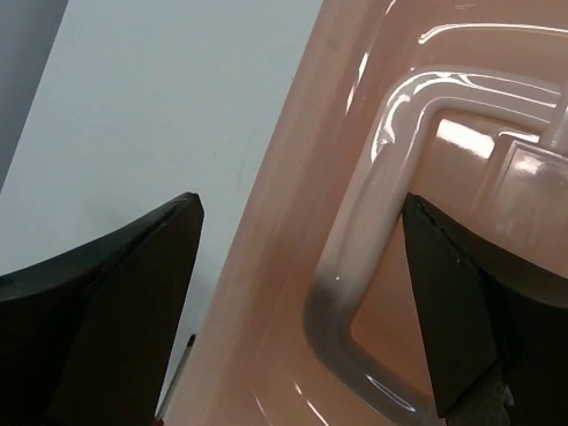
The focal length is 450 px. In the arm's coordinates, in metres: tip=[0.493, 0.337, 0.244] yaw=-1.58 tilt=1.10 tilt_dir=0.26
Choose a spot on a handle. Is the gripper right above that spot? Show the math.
Handle: pixel (327, 327)
Going straight down, the gripper lands at: (449, 216)
Error right in the picture ≈ 0.001 m
Error up in the picture ≈ -0.041 m
Picture right, in the arm's axes = (cos(yaw), sin(yaw)) = (cos(-1.58), sin(-1.58)) = (-0.009, -1.000)
Picture up, in the arm's axes = (-sin(yaw), cos(yaw)) = (1.000, -0.009)
Move = error right × picture right + error up × picture up = 0.001 × (-0.009, -1.000) + (-0.041) × (1.000, -0.009) = (-0.041, -0.001) m
New position = tip + move = (0.493, 0.337) + (-0.041, -0.001) = (0.452, 0.336) m
Length of the move = √((-0.041)² + (-0.001)²) = 0.041 m
Lined up (within 0.02 m)? 0.041 ≥ 0.02, so no
